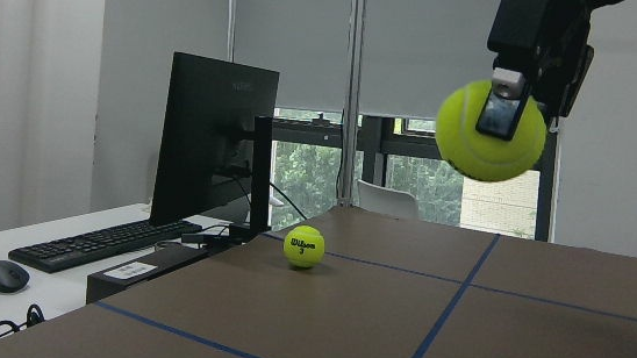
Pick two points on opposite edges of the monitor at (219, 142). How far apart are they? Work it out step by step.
Actual size ~ 31.4 cm
Edge pixels: (210, 210), (230, 62)
Size in pixels = sqrt((230 - 210)**2 + (210 - 62)**2) = 149 px
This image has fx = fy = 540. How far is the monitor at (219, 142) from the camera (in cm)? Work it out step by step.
Depth = focal length * actual size / size in pixels = 540 * 31.4 / 149 = 113.8 cm
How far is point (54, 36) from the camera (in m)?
2.32
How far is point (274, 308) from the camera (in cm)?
72.1
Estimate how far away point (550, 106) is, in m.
0.41
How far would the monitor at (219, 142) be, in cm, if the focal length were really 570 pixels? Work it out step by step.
Depth = focal length * actual size / size in pixels = 570 * 31.4 / 149 = 120.1 cm
